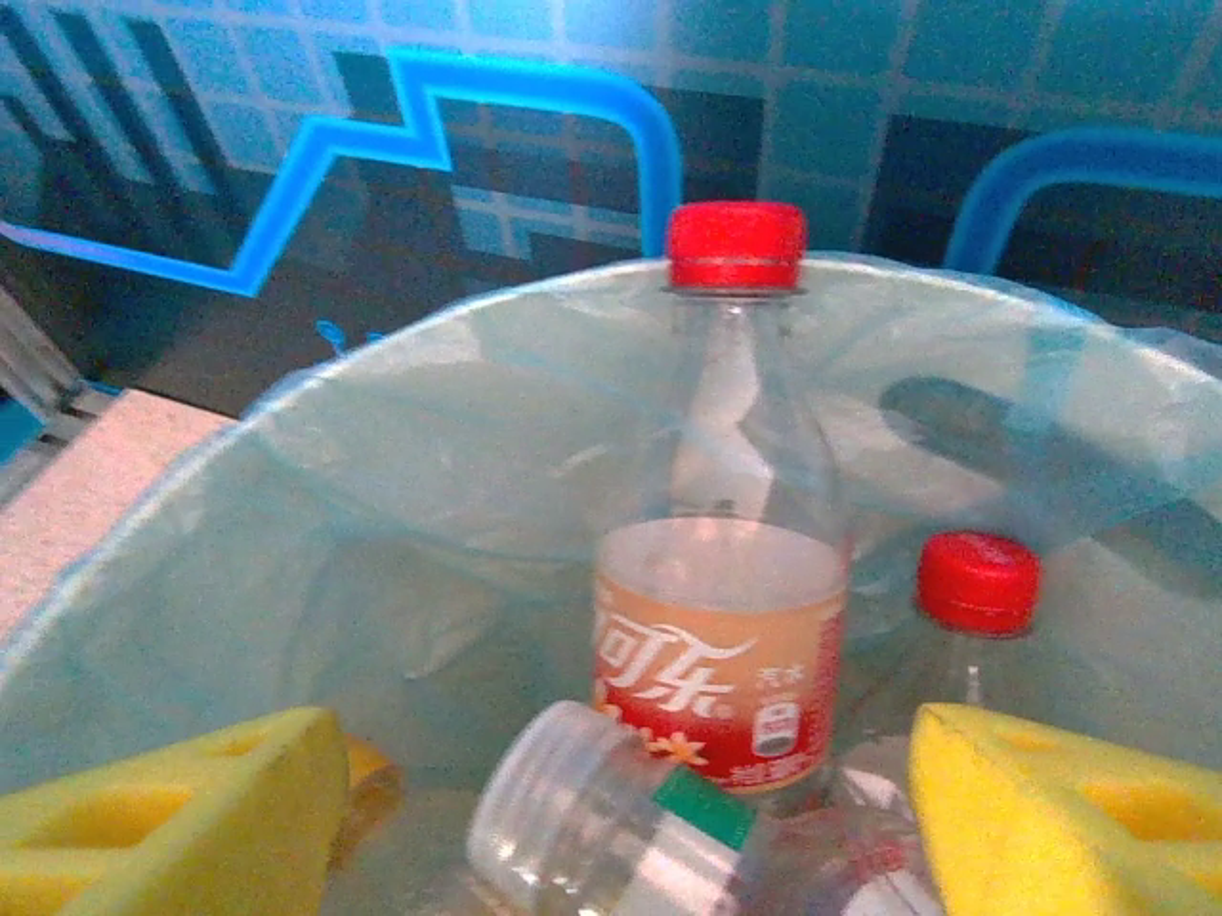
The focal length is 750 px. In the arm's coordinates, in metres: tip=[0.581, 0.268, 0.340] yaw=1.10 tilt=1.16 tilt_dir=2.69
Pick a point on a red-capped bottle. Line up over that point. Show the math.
Red-capped bottle: pixel (961, 649)
Going straight down, the gripper lands at: (642, 856)
Error right in the picture ~ 0.085 m
Error up in the picture ~ 0.057 m
Picture right, in the arm's axes = (cos(yaw), sin(yaw)) = (cos(1.10), sin(1.10)) = (0.454, 0.891)
Picture up, in the arm's axes = (-sin(yaw), cos(yaw)) = (-0.891, 0.454)
Move = error right * picture right + error up * picture up = 0.085 * (0.454, 0.891) + 0.057 * (-0.891, 0.454) = (-0.012, 0.102) m
Goal = tip + move = (0.581, 0.268) + (-0.012, 0.102) = (0.569, 0.370) m
Distance to move = sqrt((-0.012)**2 + 0.102**2) = 0.103 m
Lined up before the move (within 0.02 m)? 0.103 >= 0.02, so no
